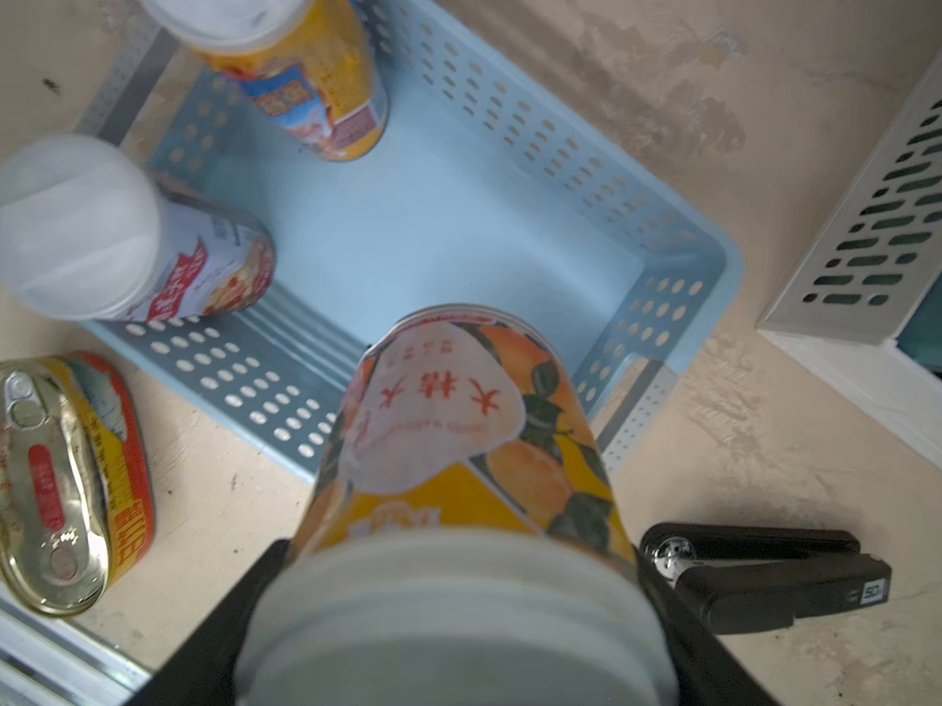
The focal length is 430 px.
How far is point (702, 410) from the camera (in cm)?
30.5
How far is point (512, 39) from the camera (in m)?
0.284
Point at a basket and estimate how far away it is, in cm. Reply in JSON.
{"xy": [497, 208], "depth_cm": 29.1}
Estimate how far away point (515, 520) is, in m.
0.060
